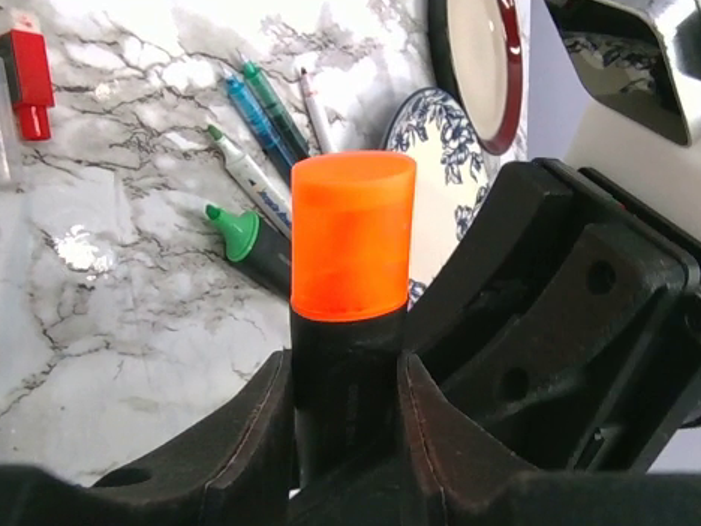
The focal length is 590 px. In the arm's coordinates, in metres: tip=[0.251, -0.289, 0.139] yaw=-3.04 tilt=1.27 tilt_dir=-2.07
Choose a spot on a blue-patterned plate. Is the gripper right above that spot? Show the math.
Blue-patterned plate: at (432, 131)
Where the gripper would land: (54, 354)
Error right in the image: about 0.290 m
Error up in the image: about 0.157 m
Image right, in the arm's axes = (cos(yaw), sin(yaw)) = (cos(-3.04), sin(-3.04)) = (-0.995, -0.101)
Image up, in the arm's axes = (-sin(yaw), cos(yaw)) = (0.101, -0.995)
Move = error right * image right + error up * image up = 0.290 * (-0.995, -0.101) + 0.157 * (0.101, -0.995) = (-0.273, -0.186) m
Goal = tip + move = (0.251, -0.289) + (-0.273, -0.186) = (-0.022, -0.475) m
Distance to move = sqrt((-0.273)^2 + (-0.186)^2) = 0.330 m
Lined up (within 0.02 m)? 0.330 >= 0.02, so no
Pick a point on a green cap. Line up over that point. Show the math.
Green cap: at (238, 230)
Where the gripper would land: (54, 354)
Error right in the image: about 0.078 m
Error up in the image: about 0.053 m
Image right, in the arm's axes = (cos(yaw), sin(yaw)) = (cos(-3.04), sin(-3.04)) = (-0.995, -0.101)
Image up, in the arm's axes = (-sin(yaw), cos(yaw)) = (0.101, -0.995)
Move = error right * image right + error up * image up = 0.078 * (-0.995, -0.101) + 0.053 * (0.101, -0.995) = (-0.072, -0.061) m
Goal = tip + move = (0.251, -0.289) + (-0.072, -0.061) = (0.179, -0.350) m
Distance to move = sqrt((-0.072)^2 + (-0.061)^2) = 0.094 m
Lined up before moving (within 0.02 m)? 0.094 >= 0.02, so no
